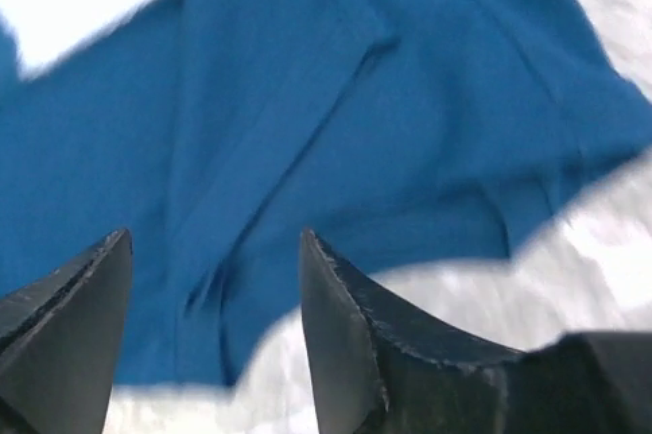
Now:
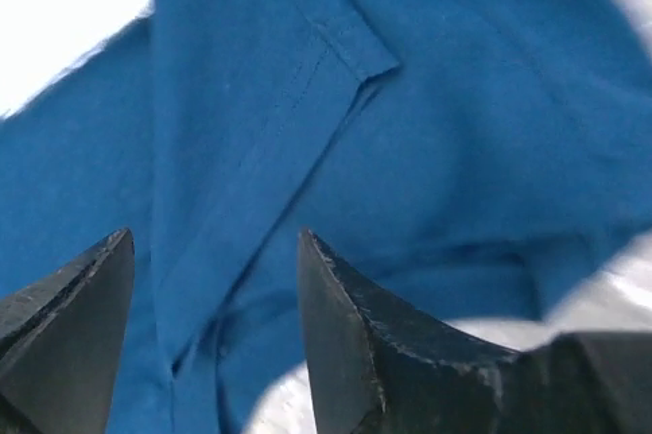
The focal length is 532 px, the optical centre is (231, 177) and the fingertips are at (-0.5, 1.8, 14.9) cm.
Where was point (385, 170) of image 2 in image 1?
[383, 126]
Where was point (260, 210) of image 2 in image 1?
[272, 163]
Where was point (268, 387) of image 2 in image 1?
[269, 328]
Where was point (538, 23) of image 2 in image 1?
[514, 8]
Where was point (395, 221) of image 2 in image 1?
[389, 170]
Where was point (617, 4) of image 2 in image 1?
out of view
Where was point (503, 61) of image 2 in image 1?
[485, 37]
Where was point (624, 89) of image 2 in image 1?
[581, 62]
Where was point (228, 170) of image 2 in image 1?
[245, 126]
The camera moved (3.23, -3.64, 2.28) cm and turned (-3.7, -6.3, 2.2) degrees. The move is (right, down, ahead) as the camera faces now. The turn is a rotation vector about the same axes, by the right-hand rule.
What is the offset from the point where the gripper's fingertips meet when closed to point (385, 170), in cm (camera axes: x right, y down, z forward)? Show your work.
Match in image 1: (383, 126)
Lens distortion: small
Corrected for the turn = (383, 126) rotated by (3.7, 6.3, -2.2) degrees = (447, 81)
Disparity in y = 81 - 170 = -89 px
Pixels from centre = 81 - 177 = -96 px
Depth = (focal length * move down - pixels from centre * move ahead) / disparity = (532 * (-3.64) - (-96) * 2.28) / (-89) = (-1936.48 - (-218.88)) / (-89) = -1717.6 / (-89) = 19.3 cm
Right of the camera = (x - centre x) * depth / focal length = (385 - 231) * 19.3 / 532 = 5.6 cm
Down from the camera = (y - centre y) * depth / focal length = (170 - 177) * 19.3 / 532 = -0.3 cm
Offset = (right, down, depth) - fingertips = (5.6, -0.3, 19.3) - (-0.5, 1.8, 14.9) = (6.1, -2.1, 4.4) cm
Between the fingers? no
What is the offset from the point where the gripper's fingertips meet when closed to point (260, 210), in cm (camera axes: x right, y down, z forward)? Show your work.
Match in image 1: (272, 163)
Lens distortion: small
Corrected for the turn = (272, 163) rotated by (3.7, 6.3, -2.2) degrees = (331, 125)
Disparity in y = 125 - 210 = -85 px
Pixels from centre = 125 - 177 = -52 px
Depth = (focal length * move down - pixels from centre * move ahead) / disparity = (532 * (-3.64) - (-52) * 2.28) / (-85) = (-1936.48 - (-118.56)) / (-85) = -1817.92 / (-85) = 21.4 cm
Right of the camera = (x - centre x) * depth / focal length = (260 - 231) * 21.4 / 532 = 1.2 cm
Down from the camera = (y - centre y) * depth / focal length = (210 - 177) * 21.4 / 532 = 1.3 cm
Offset = (right, down, depth) - fingertips = (1.2, 1.3, 21.4) - (-0.5, 1.8, 14.9) = (1.7, -0.5, 6.5) cm
Between the fingers? no
